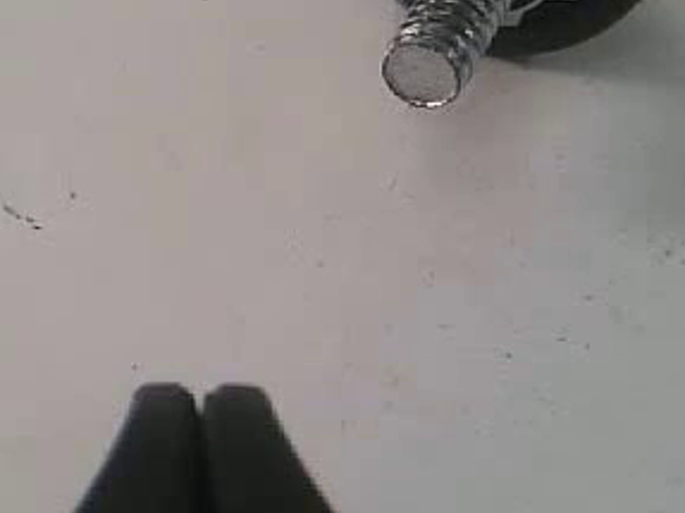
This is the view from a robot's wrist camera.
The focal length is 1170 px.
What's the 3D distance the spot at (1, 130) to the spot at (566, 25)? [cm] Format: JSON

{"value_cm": 18}

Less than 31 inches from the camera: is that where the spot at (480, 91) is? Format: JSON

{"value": true}

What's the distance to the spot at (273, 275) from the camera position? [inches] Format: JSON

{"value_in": 12}

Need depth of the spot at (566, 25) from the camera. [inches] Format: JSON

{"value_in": 15}

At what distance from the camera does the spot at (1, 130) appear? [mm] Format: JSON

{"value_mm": 328}

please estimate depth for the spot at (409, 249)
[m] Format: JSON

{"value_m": 0.33}

